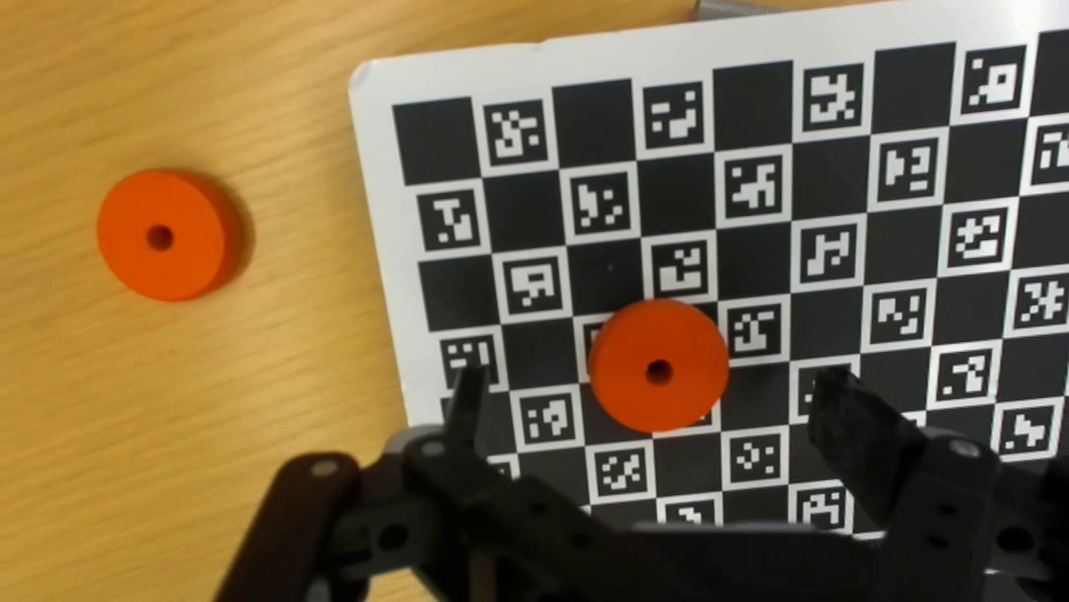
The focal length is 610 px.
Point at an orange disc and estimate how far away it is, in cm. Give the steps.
Position in the image: (658, 354)
Endpoints: (589, 365), (727, 365)
Apparent span = 727 - 589 = 138 px
Actual span: about 3.7 cm
Distance = focal length * actual span / apparent span = 610 * 3.7 / 138 = 16.4 cm
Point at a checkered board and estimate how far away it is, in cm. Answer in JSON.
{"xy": [792, 170], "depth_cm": 15.9}
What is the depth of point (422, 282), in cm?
16.6
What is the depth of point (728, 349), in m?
0.173
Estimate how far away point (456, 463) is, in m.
0.110
